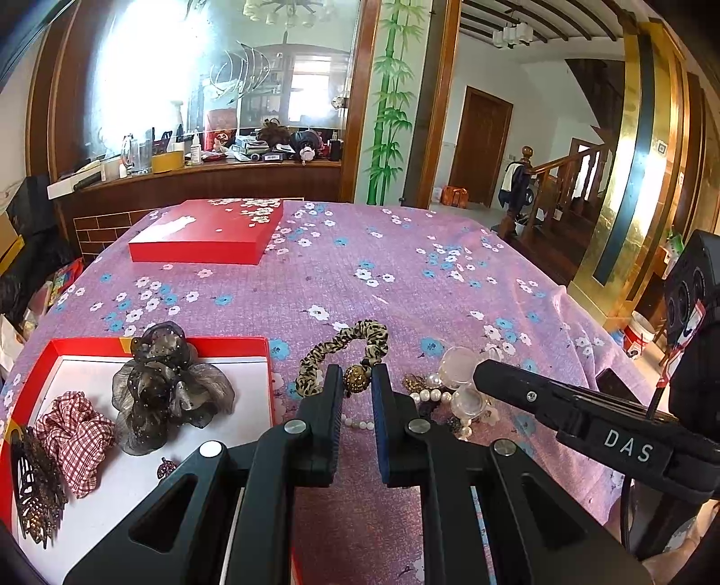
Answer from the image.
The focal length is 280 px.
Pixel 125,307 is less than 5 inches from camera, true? no
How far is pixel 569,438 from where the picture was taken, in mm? 70 millimetres
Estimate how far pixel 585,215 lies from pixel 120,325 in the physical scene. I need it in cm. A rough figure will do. 364 centimetres
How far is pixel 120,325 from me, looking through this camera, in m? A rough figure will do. 0.23 metres
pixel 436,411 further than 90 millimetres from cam yes
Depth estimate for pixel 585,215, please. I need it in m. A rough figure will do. 2.24 metres
